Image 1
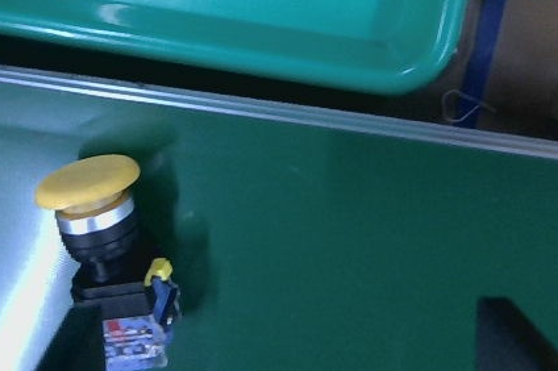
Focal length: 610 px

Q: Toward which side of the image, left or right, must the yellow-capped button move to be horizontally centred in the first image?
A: right
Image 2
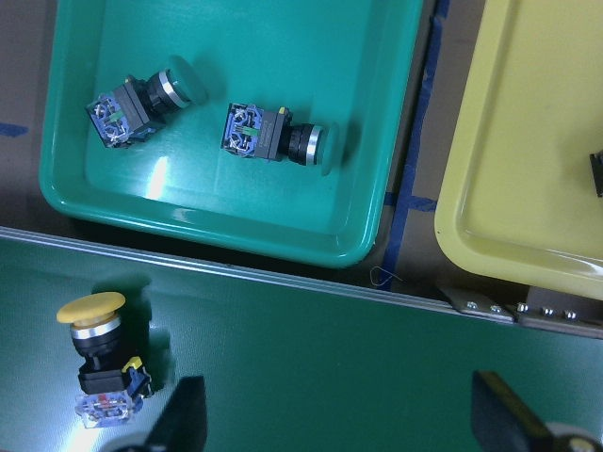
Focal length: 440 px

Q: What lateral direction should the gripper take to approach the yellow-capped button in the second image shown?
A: left
